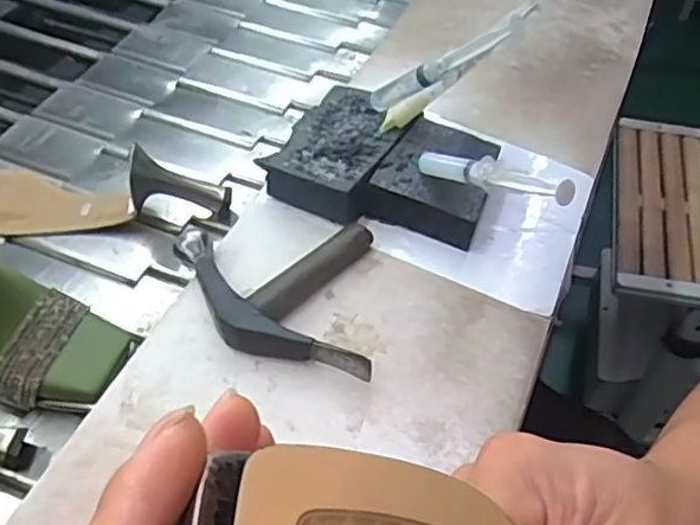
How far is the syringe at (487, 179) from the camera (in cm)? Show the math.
Opposite edges: (420, 157), (575, 194)
Physical span ≈ 10.9 cm
Span in the image = √((575 − 420)² + (194 − 157)²) = 159 px
Focal length ≈ 660 px
Depth = focal length × physical span / span in the image = 660 × 10.9 / 159 = 45.2 cm
